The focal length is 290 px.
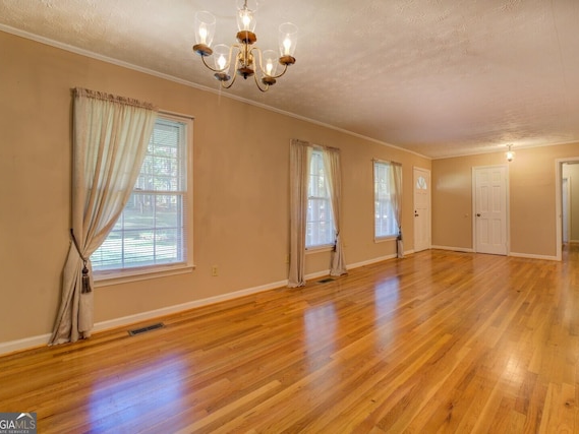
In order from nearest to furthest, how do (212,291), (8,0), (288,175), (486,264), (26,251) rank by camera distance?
(8,0) < (26,251) < (212,291) < (288,175) < (486,264)

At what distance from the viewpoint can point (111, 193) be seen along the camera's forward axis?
2.92 m

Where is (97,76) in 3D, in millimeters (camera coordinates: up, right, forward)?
(1358, -1856, 2902)

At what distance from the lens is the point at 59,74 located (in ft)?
8.92

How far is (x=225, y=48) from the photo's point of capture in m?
2.09

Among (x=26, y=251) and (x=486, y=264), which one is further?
(x=486, y=264)

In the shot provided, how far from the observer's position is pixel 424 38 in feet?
8.03

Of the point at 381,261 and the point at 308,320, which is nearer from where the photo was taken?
the point at 308,320

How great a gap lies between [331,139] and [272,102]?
1520 millimetres

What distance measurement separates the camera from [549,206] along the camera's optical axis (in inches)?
251

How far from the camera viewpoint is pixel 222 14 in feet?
7.33

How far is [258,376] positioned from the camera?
2135 mm

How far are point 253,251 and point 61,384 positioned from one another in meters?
2.42

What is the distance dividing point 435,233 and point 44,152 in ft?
27.6

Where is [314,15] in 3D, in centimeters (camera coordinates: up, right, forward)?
(150, 19, 220)

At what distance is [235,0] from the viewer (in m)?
2.06

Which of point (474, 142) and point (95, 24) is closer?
point (95, 24)

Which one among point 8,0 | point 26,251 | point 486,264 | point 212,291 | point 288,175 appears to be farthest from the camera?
point 486,264

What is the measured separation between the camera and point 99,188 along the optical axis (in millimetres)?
2867

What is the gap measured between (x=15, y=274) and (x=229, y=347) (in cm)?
190

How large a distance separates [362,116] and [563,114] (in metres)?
2.98

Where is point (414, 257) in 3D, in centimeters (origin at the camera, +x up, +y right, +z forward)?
(-96, 297, 689)

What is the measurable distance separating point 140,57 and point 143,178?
3.89 feet
